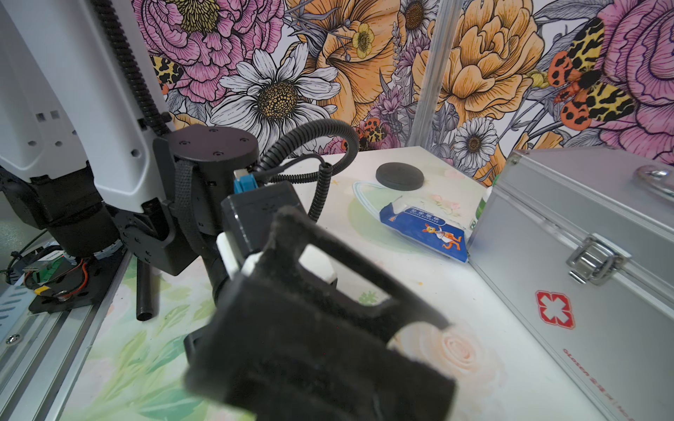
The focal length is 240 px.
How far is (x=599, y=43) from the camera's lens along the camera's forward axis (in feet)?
1.21

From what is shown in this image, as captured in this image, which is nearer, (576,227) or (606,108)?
(576,227)

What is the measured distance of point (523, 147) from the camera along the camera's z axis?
1.629 ft

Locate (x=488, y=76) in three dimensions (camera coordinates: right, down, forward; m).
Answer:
(0.361, -0.308, 0.539)

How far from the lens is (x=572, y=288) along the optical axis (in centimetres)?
23.1

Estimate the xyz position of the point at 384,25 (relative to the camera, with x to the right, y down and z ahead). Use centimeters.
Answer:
(13.1, -44.3, 57.4)

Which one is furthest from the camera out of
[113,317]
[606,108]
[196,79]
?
[196,79]

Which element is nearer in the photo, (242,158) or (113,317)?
(242,158)

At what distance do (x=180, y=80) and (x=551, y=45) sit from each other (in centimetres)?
72.8

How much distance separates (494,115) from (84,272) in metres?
0.79

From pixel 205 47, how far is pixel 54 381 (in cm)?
55.4

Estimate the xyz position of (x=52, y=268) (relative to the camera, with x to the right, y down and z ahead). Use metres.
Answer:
(-0.374, 0.059, 0.316)

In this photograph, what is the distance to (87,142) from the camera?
0.17 metres

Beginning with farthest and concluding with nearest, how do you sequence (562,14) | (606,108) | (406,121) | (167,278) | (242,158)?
(406,121) → (562,14) → (606,108) → (167,278) → (242,158)

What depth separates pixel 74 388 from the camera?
221 mm

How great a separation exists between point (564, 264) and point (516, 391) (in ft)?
0.41

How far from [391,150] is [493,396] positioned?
23.13 inches

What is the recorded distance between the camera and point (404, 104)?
2.313ft

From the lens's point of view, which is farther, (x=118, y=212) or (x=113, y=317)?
(x=113, y=317)

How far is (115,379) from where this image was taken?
0.23 m

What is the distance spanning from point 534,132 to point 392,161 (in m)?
0.29

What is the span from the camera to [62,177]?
10.14 inches

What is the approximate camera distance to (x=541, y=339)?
265mm
